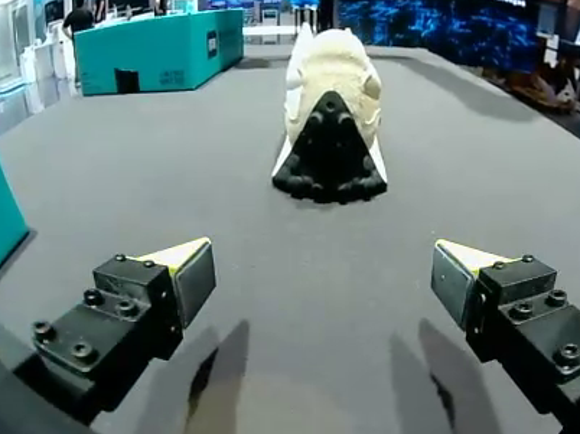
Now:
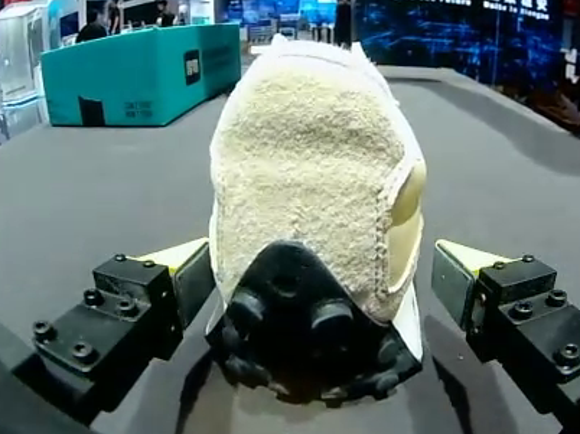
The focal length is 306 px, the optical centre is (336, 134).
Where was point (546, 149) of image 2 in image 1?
[487, 106]
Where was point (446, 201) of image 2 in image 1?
[405, 128]
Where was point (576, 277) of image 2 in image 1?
[488, 168]
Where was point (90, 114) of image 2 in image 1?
[125, 83]
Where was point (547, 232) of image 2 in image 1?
[472, 147]
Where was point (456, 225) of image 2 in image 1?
[411, 139]
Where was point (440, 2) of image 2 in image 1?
out of view
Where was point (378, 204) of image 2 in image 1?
[363, 84]
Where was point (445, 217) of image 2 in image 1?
[404, 135]
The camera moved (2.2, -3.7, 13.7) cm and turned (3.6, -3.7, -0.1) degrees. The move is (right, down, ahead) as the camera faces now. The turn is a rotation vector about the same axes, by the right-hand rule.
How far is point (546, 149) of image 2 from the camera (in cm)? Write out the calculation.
Same point in image 1: (487, 106)
Lens distortion: too large to triangulate
Depth by eye ≈ 31.6 cm
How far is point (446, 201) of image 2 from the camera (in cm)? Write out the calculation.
Same point in image 1: (405, 128)
Lens distortion: too large to triangulate
Depth by eye ≈ 22.6 cm
